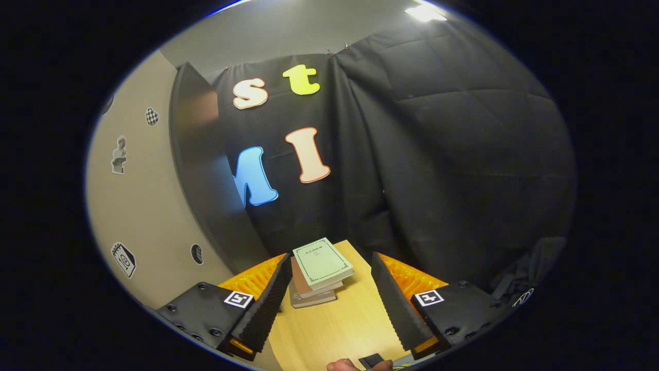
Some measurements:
please estimate depth for the spot at (314, 273)
Report lengths in cm. Leave out the unit.
40.3
What is the depth value of the spot at (399, 226)? Report lengths in cm. Leave out the unit.
65.2
How far is the spot at (445, 200) from me, looking through this camera? Report lengths in cm. Leave out the unit.
48.0
